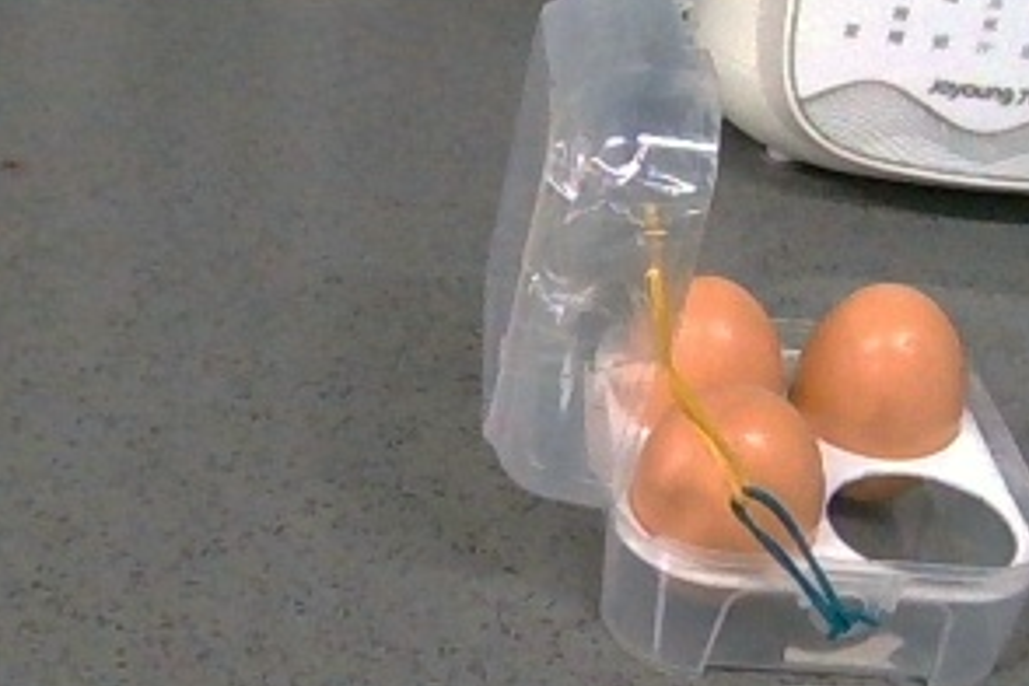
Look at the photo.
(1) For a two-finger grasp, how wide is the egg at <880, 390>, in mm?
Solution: 40
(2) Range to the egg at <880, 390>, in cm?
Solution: 33.7
